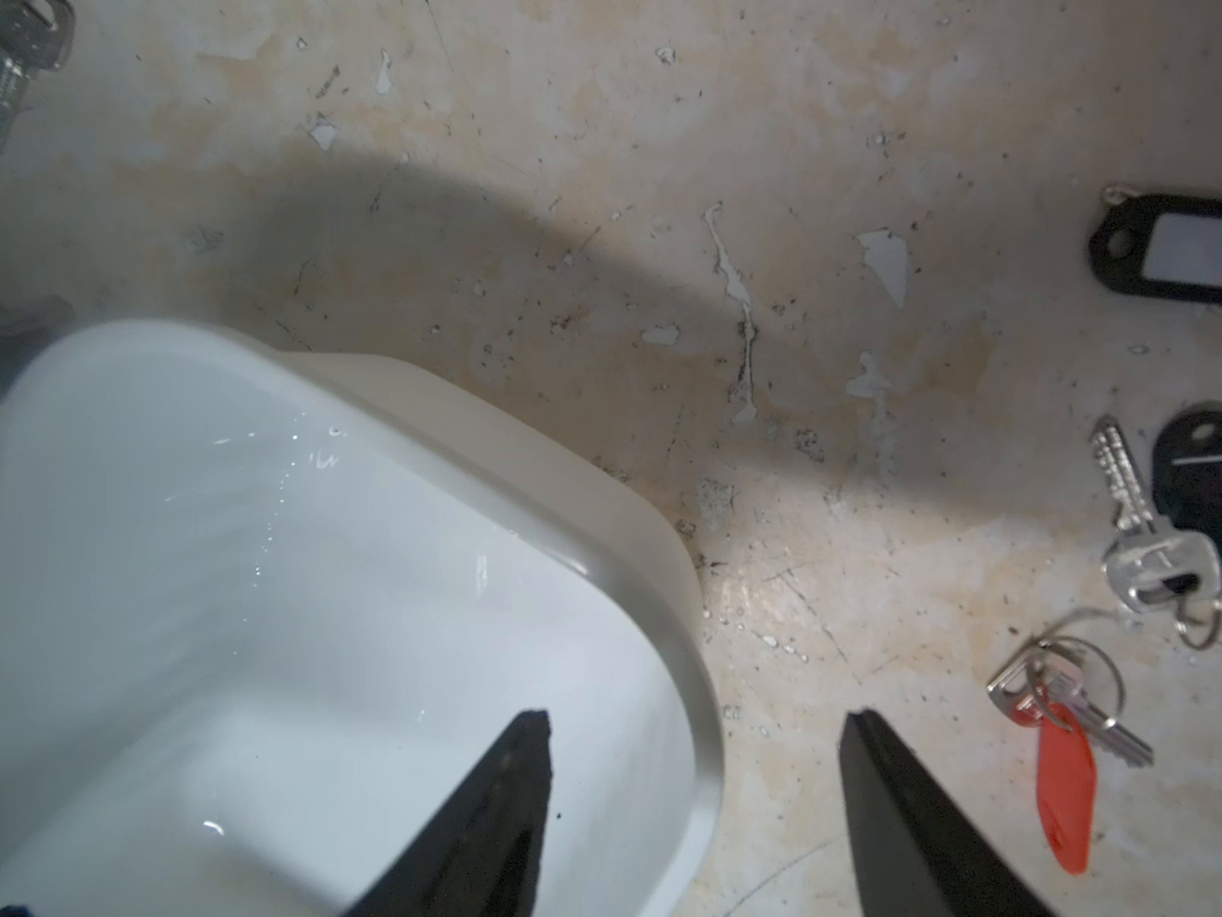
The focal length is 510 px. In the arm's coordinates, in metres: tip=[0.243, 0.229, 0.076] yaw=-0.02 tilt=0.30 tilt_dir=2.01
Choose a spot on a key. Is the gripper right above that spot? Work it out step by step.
Key: at (1159, 562)
Where the gripper would land: (684, 736)
Gap right in the picture ≈ 0.122 m
Gap up in the picture ≈ 0.012 m
Picture right, in the arm's axes = (cos(yaw), sin(yaw)) = (cos(-0.02), sin(-0.02)) = (1.000, -0.020)
Picture up, in the arm's axes = (-sin(yaw), cos(yaw)) = (0.020, 1.000)
Move = gap right * picture right + gap up * picture up = 0.122 * (1.000, -0.020) + 0.012 * (0.020, 1.000) = (0.122, 0.010) m
Goal = tip + move = (0.243, 0.229) + (0.122, 0.010) = (0.365, 0.239) m
Length of the move = sqrt(0.122^2 + 0.010^2) = 0.122 m
Lined up (within 0.02 m)? 0.122 >= 0.02, so no
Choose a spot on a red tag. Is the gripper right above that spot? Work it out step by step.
Red tag: at (1068, 762)
Where the gripper would land: (684, 736)
Gap right in the picture ≈ 0.109 m
Gap up in the picture ≈ -0.051 m
Picture right, in the arm's axes = (cos(yaw), sin(yaw)) = (cos(-0.02), sin(-0.02)) = (1.000, -0.020)
Picture up, in the arm's axes = (-sin(yaw), cos(yaw)) = (0.020, 1.000)
Move = gap right * picture right + gap up * picture up = 0.109 * (1.000, -0.020) + (-0.051) * (0.020, 1.000) = (0.108, -0.053) m
Goal = tip + move = (0.243, 0.229) + (0.108, -0.053) = (0.351, 0.176) m
Length of the move = sqrt(0.108^2 + (-0.053)^2) = 0.120 m
Lined up (within 0.02 m)? 0.120 >= 0.02, so no
